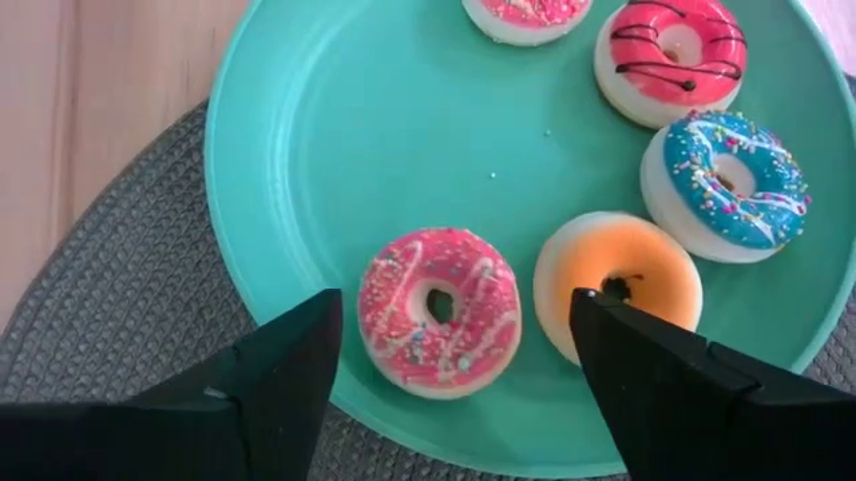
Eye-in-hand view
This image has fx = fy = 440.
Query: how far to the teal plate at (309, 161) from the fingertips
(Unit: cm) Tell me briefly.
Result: The fingertips are 8.0 centimetres from the teal plate at (309, 161).
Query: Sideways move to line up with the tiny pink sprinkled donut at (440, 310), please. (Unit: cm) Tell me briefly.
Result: Should be 0.6 centimetres to the left.
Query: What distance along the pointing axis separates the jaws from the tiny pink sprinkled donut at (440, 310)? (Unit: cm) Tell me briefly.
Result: 1.3 centimetres in the pointing direction.
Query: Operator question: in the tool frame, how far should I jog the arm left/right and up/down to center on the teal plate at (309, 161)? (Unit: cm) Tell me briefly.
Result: Shift 5.1 centimetres to the left and 2.8 centimetres up.
